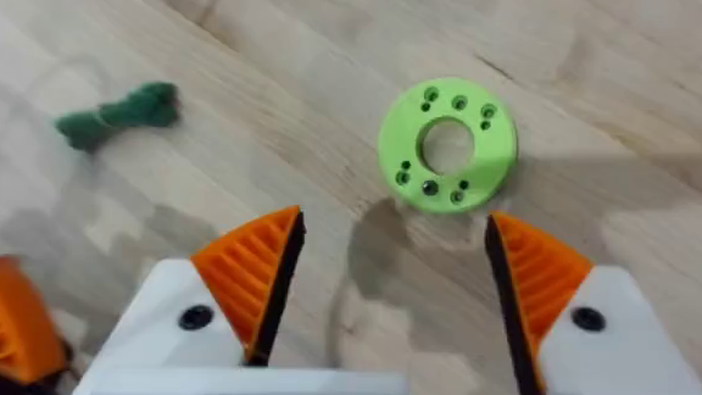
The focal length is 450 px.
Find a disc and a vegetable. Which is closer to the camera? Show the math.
Disc: at (446, 143), depth ≈ 30.3 cm
Vegetable: at (113, 112), depth ≈ 33.5 cm
Comparison: 30.3 < 33.5
Closer to the camera: disc
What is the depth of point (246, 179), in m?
0.339
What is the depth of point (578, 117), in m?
0.286
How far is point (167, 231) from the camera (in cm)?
35.6
